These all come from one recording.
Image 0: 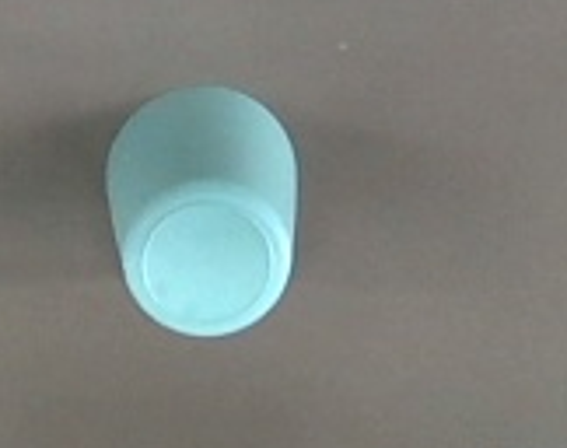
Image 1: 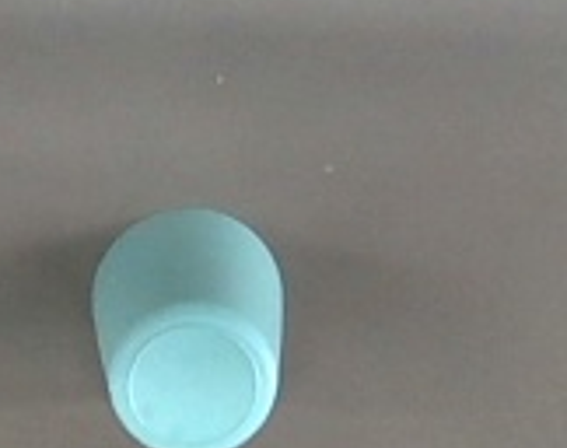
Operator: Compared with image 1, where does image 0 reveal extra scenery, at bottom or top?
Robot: bottom
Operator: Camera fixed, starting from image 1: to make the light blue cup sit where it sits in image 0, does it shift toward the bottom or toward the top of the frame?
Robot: toward the top
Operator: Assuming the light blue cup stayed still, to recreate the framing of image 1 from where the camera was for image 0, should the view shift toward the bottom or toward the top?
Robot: toward the top
